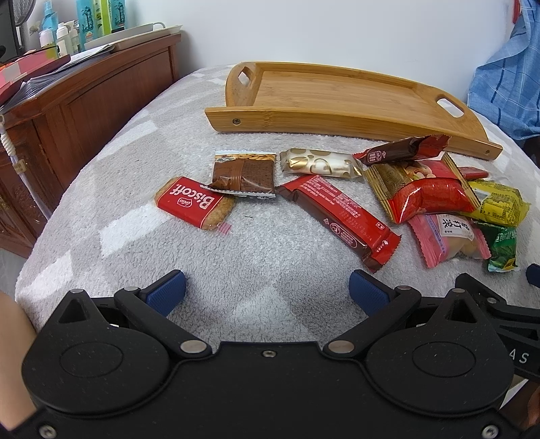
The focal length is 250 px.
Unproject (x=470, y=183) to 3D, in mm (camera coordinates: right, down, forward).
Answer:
(191, -28, 181)

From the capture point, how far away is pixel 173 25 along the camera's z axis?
0.534 m

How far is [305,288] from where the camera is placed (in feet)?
0.472

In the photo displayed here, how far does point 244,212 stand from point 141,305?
113 millimetres

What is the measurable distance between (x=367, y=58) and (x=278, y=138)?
56.1 cm

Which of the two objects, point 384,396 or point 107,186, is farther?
point 107,186

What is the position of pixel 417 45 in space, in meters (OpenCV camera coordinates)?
(0.431, -0.487, 0.513)

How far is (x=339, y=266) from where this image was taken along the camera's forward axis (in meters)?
0.152

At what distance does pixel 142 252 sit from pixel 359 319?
15.0cm

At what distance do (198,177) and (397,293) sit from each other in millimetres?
177

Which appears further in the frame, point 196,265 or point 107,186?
point 107,186

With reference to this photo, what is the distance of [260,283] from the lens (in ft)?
0.483

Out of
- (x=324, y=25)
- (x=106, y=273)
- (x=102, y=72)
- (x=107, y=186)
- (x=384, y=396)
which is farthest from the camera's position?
(x=324, y=25)

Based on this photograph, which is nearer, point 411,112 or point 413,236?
point 413,236

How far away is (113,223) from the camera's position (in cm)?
18.2

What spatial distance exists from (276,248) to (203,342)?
10.4 cm

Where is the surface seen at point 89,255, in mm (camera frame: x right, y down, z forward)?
(-142, 33, 161)

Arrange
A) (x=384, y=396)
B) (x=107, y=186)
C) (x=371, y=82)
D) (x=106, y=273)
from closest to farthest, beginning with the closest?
(x=384, y=396) < (x=106, y=273) < (x=107, y=186) < (x=371, y=82)

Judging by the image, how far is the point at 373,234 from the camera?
149 millimetres

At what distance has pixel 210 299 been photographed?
0.141 metres

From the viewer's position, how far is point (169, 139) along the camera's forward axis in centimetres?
26.2

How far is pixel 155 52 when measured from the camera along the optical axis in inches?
16.73
